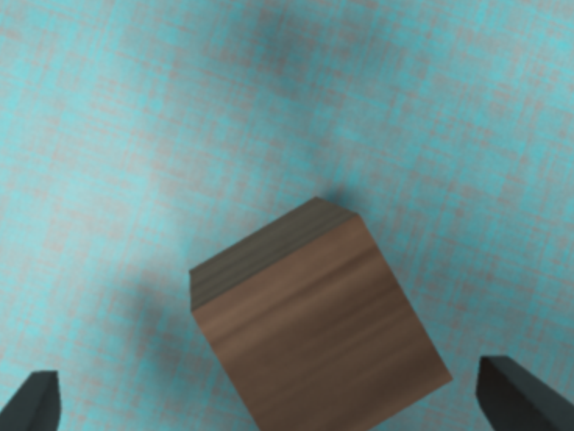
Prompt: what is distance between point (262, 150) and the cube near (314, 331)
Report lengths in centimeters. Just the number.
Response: 4.7

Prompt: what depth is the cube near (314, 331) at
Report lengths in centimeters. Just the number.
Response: 10.8

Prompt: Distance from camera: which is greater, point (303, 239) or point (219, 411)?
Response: point (219, 411)

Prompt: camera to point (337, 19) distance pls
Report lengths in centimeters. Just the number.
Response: 13.6

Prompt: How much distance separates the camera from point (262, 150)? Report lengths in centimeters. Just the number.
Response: 13.7

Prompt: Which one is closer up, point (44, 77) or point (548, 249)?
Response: point (44, 77)

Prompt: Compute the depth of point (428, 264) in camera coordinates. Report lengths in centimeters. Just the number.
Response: 14.7

